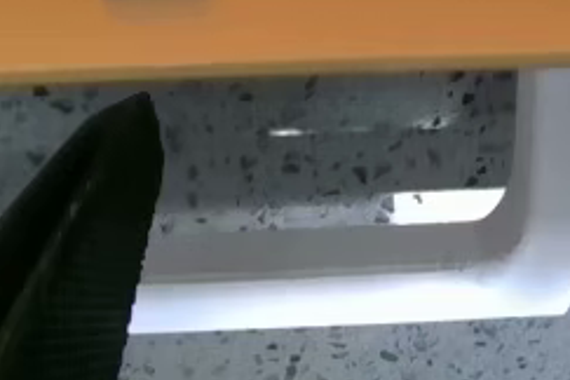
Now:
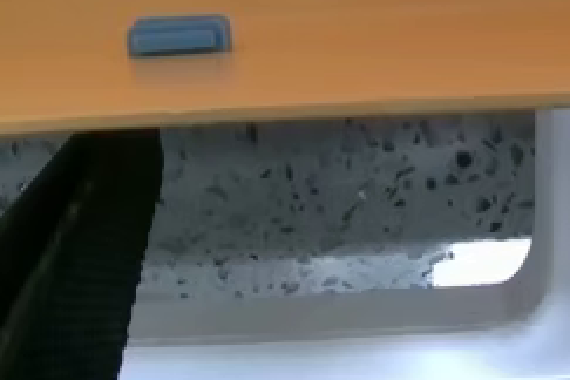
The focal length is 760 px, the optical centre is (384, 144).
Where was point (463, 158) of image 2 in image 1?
hidden
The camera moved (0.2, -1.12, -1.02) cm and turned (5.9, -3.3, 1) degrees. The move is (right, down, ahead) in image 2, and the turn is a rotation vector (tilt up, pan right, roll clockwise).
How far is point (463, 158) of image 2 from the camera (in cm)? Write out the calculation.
Same point in image 1: hidden, so can't triangulate
Depth ≈ 15.6 cm
